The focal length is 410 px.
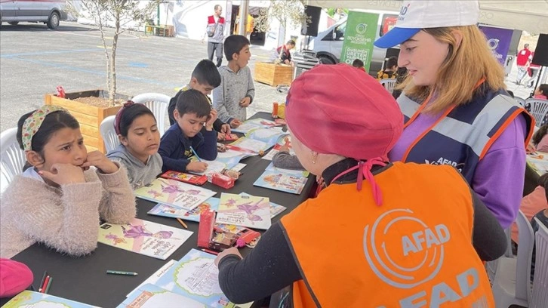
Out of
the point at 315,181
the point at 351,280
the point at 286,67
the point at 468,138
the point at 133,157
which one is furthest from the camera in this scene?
the point at 286,67

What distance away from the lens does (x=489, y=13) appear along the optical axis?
500 cm

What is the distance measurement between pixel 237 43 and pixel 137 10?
151 cm

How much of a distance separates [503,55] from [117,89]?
28.1ft

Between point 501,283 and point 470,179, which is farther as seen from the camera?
point 501,283

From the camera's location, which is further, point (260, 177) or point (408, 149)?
point (260, 177)

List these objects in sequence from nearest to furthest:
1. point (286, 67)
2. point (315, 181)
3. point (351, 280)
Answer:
point (351, 280), point (315, 181), point (286, 67)

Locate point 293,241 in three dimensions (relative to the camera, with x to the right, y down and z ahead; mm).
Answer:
(41, 185, 859)

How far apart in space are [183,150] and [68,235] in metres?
1.23

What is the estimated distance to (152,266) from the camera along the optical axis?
141 centimetres

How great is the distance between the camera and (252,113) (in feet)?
21.6

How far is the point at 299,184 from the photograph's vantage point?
230 centimetres

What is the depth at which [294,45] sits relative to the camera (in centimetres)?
1104

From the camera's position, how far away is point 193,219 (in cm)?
176

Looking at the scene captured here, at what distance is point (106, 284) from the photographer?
129cm

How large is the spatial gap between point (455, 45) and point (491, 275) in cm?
164

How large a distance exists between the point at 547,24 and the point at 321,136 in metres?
5.28

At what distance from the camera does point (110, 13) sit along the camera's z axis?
4328mm

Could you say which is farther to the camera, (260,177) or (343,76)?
(260,177)

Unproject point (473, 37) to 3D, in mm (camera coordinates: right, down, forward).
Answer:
(656, -383, 1332)

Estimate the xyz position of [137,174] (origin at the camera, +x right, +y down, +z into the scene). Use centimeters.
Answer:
(-68, 10, 204)

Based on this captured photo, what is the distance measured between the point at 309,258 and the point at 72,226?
0.95 m

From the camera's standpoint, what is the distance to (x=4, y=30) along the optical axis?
1320 cm
